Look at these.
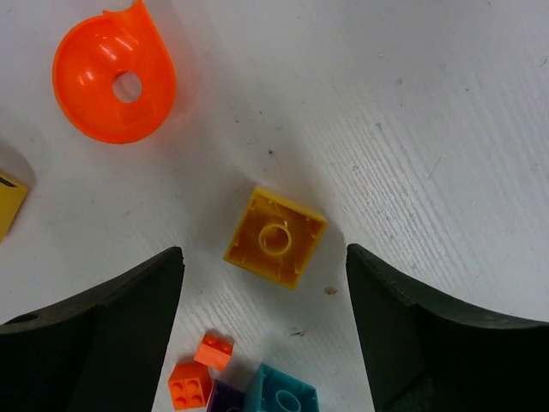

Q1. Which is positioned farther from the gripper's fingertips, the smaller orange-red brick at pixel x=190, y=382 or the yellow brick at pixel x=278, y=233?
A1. The smaller orange-red brick

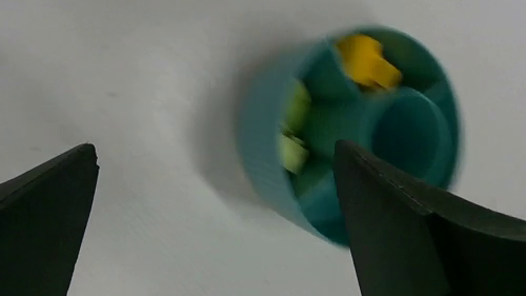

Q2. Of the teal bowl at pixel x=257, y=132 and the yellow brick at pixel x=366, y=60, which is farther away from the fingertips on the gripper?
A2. The yellow brick

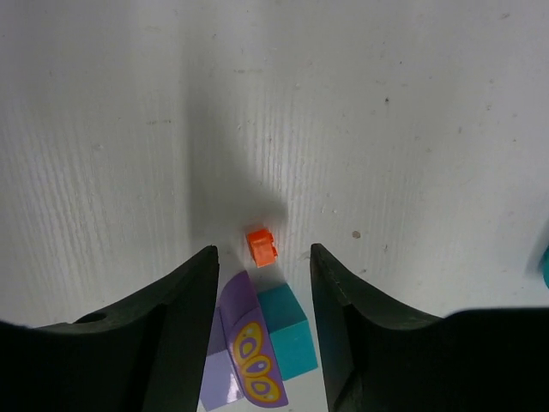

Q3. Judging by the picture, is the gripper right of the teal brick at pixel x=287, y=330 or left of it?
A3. Left

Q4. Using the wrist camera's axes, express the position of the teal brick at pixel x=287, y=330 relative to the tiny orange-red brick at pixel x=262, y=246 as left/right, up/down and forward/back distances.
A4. Right 12 millimetres; down 36 millimetres; back 12 millimetres

